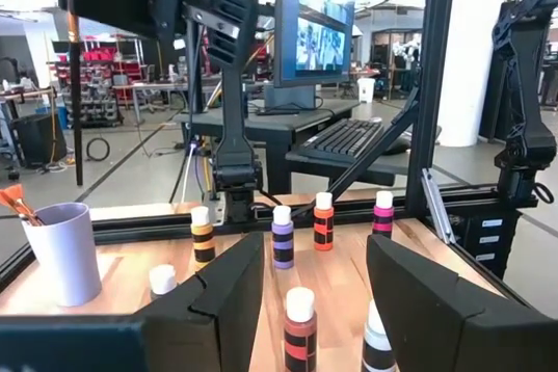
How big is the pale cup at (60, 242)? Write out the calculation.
Real size: about 14.4 cm
Edge pixels: (53, 205), (73, 306)
Size in the image = sqrt((73 - 53)^2 + (306 - 205)^2) = 103 px
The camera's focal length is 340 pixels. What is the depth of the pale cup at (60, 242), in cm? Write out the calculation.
Depth = focal length * real size / size in the image = 340 * 14.4 / 103 = 47.5 cm
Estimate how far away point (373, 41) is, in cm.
470.4
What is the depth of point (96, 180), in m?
3.383
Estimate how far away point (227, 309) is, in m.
0.065
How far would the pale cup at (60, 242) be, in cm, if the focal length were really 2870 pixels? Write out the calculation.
Depth = focal length * real size / size in the image = 2870 * 14.4 / 103 = 401.2 cm
